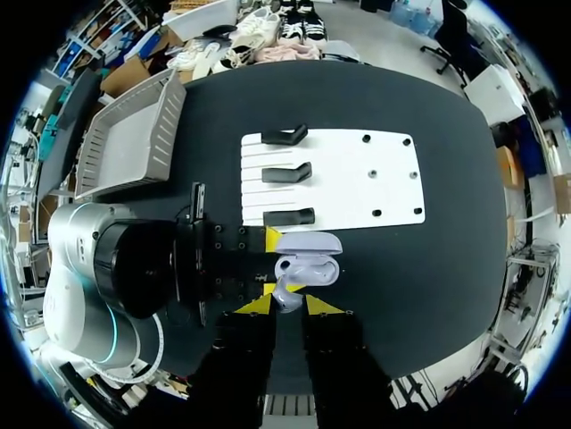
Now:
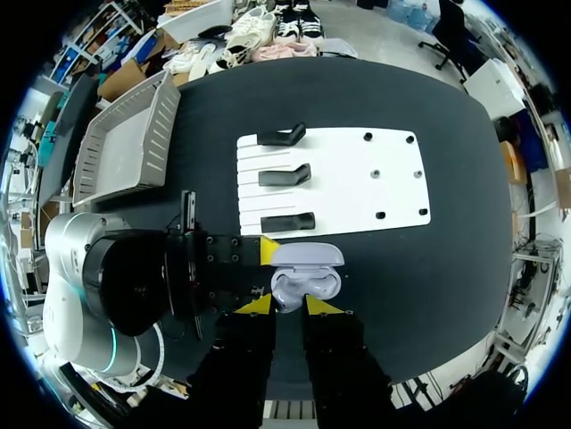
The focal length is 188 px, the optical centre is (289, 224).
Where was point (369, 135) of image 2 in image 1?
[368, 137]
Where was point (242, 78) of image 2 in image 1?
[246, 78]
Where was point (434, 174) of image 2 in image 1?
[430, 176]
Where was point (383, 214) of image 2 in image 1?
[379, 212]
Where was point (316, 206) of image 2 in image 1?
[315, 202]
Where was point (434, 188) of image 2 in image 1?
[429, 188]
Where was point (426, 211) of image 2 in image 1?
[421, 210]
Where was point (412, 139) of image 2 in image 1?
[409, 142]
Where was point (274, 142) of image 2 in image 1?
[277, 141]
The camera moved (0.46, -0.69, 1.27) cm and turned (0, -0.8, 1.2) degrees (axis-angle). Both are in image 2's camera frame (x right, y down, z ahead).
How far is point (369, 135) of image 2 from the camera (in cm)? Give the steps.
Same point in image 1: (368, 137)
Lens distortion: too large to triangulate
Estimated depth ≈ 24.2 cm
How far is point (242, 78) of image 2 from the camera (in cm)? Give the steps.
Same point in image 1: (246, 78)
Lens distortion: too large to triangulate
Estimated depth ≈ 27.7 cm
